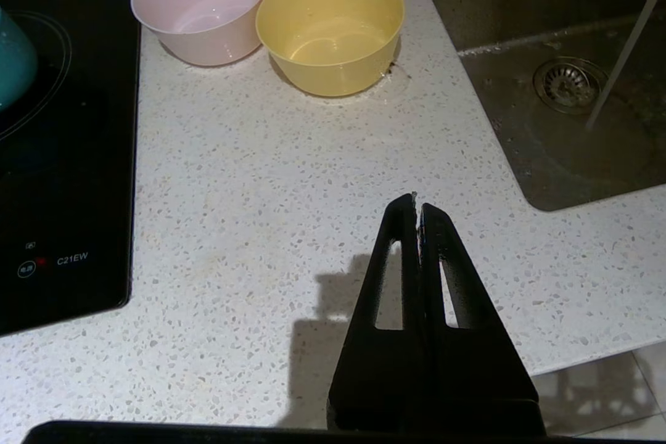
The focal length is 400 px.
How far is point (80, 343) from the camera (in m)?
0.274
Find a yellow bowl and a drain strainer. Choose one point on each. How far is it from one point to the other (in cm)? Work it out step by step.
Yellow bowl: pixel (328, 37), depth ~ 37.8 cm
Drain strainer: pixel (569, 79), depth ~ 65.5 cm
Offset in the image plane ~ 36.9 cm
Depth offset = 65.5 - 37.8 = 27.7 cm
Straight-line distance = sqrt(offset in the image plane**2 + depth offset**2) = sqrt(36.9**2 + 27.7**2) = 46.1 cm
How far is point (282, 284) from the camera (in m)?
0.283
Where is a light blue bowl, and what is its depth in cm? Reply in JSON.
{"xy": [7, 53], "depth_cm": 34.2}
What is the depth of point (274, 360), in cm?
26.1
